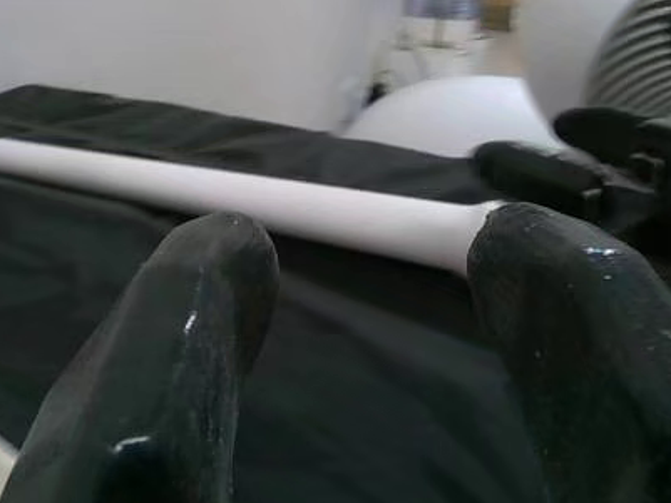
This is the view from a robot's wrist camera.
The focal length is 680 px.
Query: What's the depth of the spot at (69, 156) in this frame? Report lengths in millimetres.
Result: 422 mm
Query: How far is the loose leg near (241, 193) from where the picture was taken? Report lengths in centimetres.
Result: 37.2 cm
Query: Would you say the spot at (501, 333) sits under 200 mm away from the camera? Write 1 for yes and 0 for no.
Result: 1
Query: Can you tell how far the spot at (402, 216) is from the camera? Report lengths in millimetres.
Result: 318 mm
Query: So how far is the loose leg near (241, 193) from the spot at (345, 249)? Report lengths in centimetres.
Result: 6.5 cm
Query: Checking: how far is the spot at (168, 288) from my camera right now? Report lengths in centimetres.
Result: 7.3 cm
